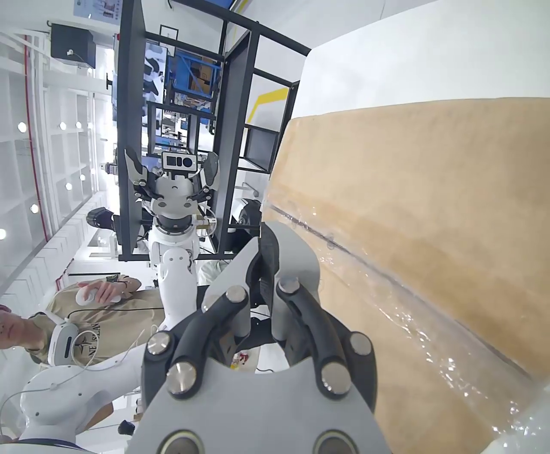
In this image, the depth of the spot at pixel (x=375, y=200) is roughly 16.5 centimeters.
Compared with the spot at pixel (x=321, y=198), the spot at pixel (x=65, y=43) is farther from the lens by 234.3 centimeters.
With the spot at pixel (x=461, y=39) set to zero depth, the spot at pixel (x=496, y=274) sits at -12.8 centimeters.
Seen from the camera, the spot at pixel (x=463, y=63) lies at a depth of 22.7 centimeters.
